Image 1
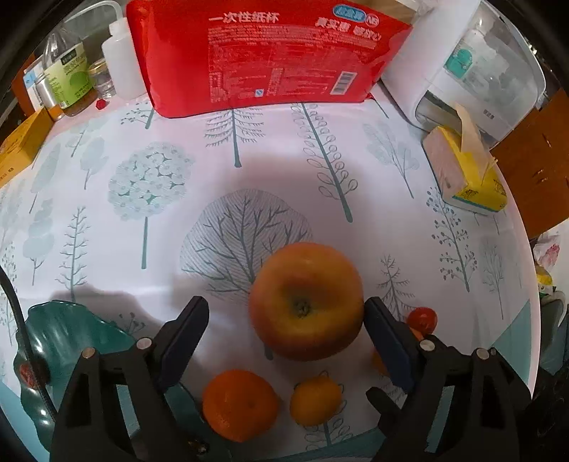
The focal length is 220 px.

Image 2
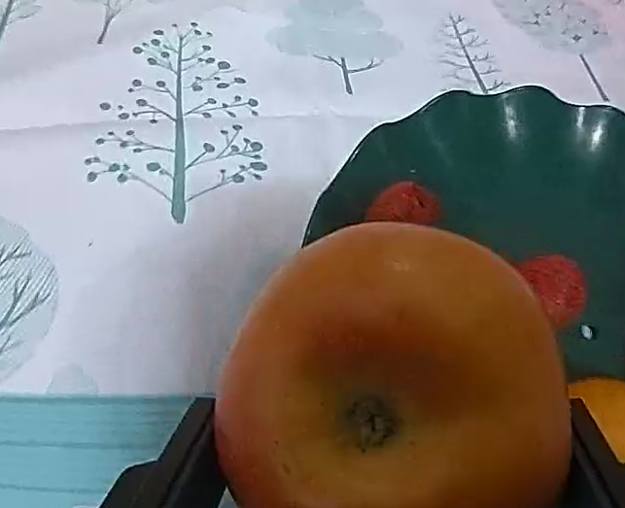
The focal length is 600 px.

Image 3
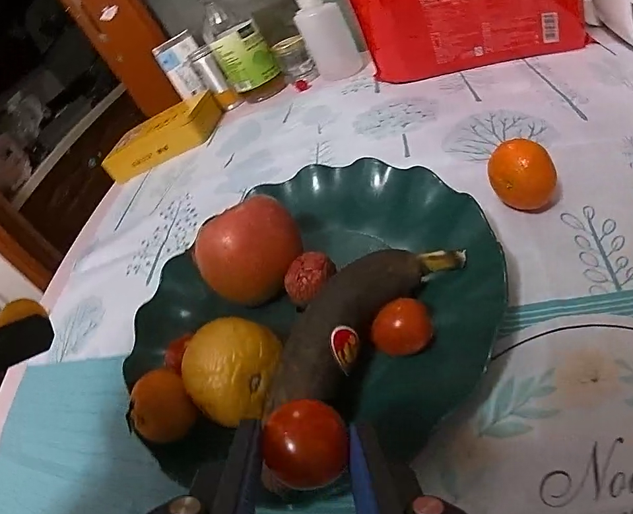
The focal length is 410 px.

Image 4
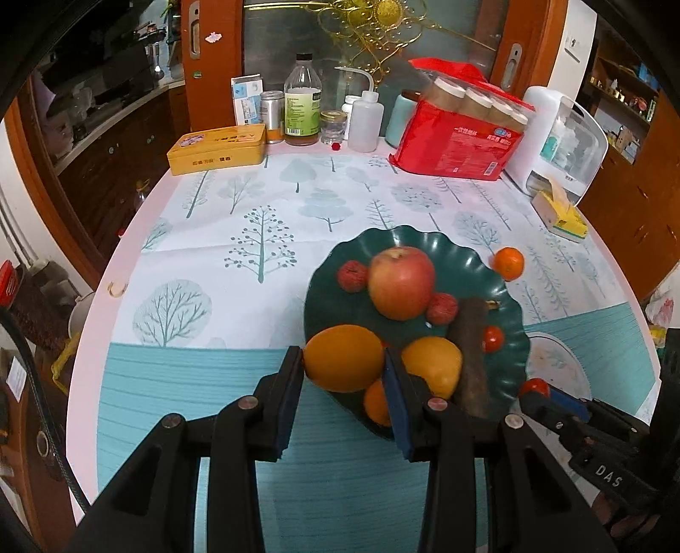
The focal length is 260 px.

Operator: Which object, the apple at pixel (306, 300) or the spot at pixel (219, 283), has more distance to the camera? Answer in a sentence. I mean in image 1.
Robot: It's the spot at pixel (219, 283).
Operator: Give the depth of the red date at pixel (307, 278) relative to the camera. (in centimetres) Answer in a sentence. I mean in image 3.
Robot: The depth is 22.2 cm.
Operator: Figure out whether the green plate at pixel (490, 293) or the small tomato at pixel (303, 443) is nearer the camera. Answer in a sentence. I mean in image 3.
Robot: It's the small tomato.
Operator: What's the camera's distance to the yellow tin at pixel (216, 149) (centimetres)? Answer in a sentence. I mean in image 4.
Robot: I'd estimate 37.3 cm.
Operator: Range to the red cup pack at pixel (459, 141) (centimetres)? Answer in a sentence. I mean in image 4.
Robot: That's 37.9 cm.
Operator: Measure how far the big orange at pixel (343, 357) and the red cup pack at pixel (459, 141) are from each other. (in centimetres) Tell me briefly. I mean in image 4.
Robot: Straight line: 45.4 cm.
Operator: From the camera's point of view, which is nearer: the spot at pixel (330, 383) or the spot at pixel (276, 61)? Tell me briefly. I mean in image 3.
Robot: The spot at pixel (330, 383), it seems.
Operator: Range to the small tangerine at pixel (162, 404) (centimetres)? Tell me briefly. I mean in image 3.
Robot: Roughly 18.4 cm from the viewpoint.
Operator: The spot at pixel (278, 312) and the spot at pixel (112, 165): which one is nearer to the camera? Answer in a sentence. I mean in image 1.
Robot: The nearer one is the spot at pixel (278, 312).
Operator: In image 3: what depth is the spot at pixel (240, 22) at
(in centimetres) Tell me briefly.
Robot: Around 50.3 cm.
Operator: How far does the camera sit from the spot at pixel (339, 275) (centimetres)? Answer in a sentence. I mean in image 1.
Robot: The depth is 9.8 cm.
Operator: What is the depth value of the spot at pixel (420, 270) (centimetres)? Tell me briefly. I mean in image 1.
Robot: 17.5 cm.
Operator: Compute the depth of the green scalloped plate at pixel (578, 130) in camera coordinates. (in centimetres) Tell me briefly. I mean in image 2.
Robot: Roughly 27.3 cm.
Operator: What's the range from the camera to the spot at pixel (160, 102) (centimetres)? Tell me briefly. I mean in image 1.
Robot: Maybe 16.5 cm.
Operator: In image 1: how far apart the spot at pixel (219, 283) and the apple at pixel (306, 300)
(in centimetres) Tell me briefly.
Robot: roughly 7.2 cm
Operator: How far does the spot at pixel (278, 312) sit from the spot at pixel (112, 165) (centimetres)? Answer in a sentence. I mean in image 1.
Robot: They're about 21.4 cm apart.
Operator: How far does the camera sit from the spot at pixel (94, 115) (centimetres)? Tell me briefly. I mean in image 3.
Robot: Around 148.0 cm.
